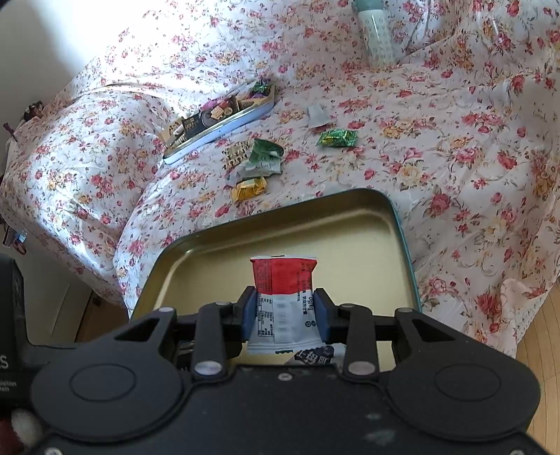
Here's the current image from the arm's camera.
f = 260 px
Give me the depth of the spot at pixel x=172, y=66. (in meters) Answer: 0.537 meters
How far away from the viewer does the spot at pixel x=207, y=298 sit? (in meters) Answer: 0.288 meters
How far off is the spot at pixel x=100, y=237 from whoever took this picture? (in meters) Answer: 0.467 meters
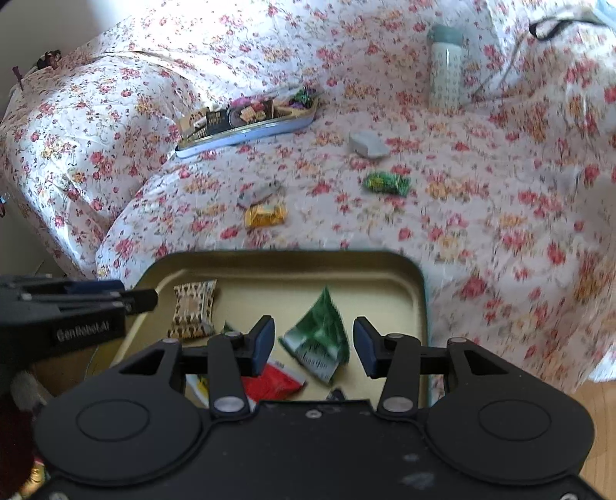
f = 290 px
Give me the depth of the spot at pixel x=210, y=246. (in meters) Answer: 0.325 meters
How far away from the viewer does the spot at pixel x=361, y=204 sit? (in meters) Answer: 0.323 meters
How far off is the spot at pixel x=149, y=64 from whoever took this picture? (in meters) Answer: 0.498 meters
